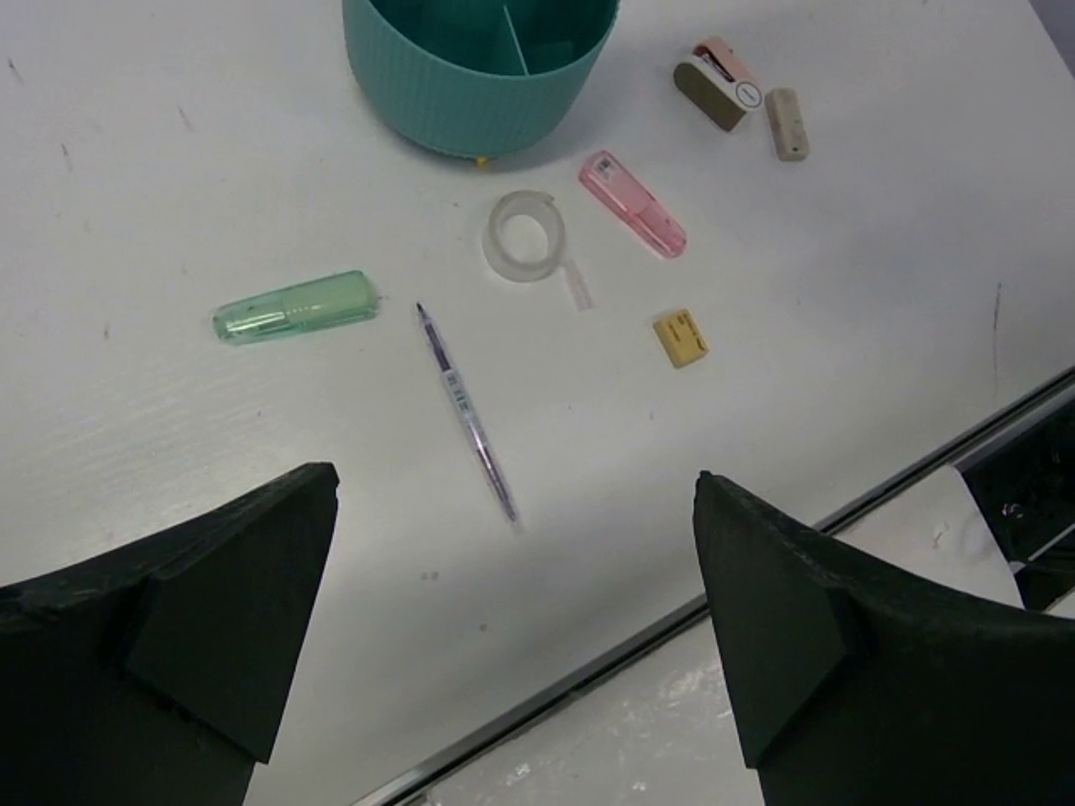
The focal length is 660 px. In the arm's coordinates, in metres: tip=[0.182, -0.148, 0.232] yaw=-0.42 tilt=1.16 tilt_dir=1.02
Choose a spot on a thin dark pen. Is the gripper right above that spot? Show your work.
Thin dark pen: pixel (466, 408)
Spot straight below the gripper: (414, 539)
Offset right in the picture ~ 0.025 m
Offset up in the picture ~ 0.075 m
Picture right, in the arm's axes = (cos(yaw), sin(yaw)) = (cos(-0.42), sin(-0.42)) = (0.913, -0.408)
Picture up, in the arm's axes = (-sin(yaw), cos(yaw)) = (0.408, 0.913)
Move = offset right * picture right + offset up * picture up = 0.025 * (0.913, -0.408) + 0.075 * (0.408, 0.913) = (0.053, 0.058) m
Goal = tip + move = (0.182, -0.148) + (0.053, 0.058) = (0.235, -0.090) m
Length of the move = sqrt(0.053**2 + 0.058**2) = 0.079 m
Lined up (within 0.02 m)? 0.079 >= 0.02, so no
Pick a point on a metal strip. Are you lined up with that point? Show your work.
Metal strip: pixel (874, 496)
Spot straight below the gripper: (414, 539)
Offset right in the picture ~ 0.306 m
Offset up in the picture ~ 0.035 m
Picture right, in the arm's axes = (cos(yaw), sin(yaw)) = (cos(-0.42), sin(-0.42)) = (0.913, -0.408)
Picture up, in the arm's axes = (-sin(yaw), cos(yaw)) = (0.408, 0.913)
Move = offset right * picture right + offset up * picture up = 0.306 * (0.913, -0.408) + 0.035 * (0.408, 0.913) = (0.294, -0.093) m
Goal = tip + move = (0.182, -0.148) + (0.294, -0.093) = (0.476, -0.241) m
Length of the move = sqrt(0.294**2 + (-0.093)**2) = 0.308 m
Lined up (within 0.02 m)? 0.308 >= 0.02, so no
